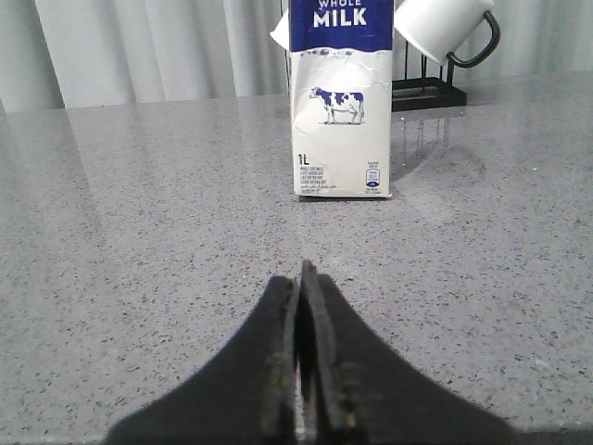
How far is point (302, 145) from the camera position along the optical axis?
1.112 ft

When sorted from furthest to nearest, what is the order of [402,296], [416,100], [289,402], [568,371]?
1. [416,100]
2. [402,296]
3. [568,371]
4. [289,402]

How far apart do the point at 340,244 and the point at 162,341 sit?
12.6 cm

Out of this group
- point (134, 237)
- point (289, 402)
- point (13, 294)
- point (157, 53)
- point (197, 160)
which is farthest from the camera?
point (157, 53)

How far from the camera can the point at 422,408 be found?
0.208 feet

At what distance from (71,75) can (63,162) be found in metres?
0.313

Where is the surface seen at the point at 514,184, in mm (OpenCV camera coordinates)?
(172, -14, 361)

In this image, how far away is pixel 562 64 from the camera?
0.767 metres

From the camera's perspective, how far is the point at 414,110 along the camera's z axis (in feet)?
1.927

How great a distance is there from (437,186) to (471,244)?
0.301 ft

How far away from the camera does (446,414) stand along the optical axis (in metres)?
0.062

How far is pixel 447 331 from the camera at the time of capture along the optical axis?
21.8 centimetres

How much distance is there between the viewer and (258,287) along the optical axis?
0.263m

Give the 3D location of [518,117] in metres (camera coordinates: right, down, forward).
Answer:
(0.252, -0.096, 0.522)

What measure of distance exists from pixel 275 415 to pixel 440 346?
0.548 feet

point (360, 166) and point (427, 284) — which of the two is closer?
point (427, 284)

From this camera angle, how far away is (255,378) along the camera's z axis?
70mm

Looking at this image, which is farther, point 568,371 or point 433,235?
point 433,235

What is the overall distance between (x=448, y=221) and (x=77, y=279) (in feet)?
0.810

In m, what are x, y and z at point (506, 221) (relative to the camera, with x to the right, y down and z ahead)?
(0.141, 0.013, 0.309)

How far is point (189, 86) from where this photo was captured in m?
0.760

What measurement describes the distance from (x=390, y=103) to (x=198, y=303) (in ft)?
0.613

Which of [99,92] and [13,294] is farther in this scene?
[99,92]
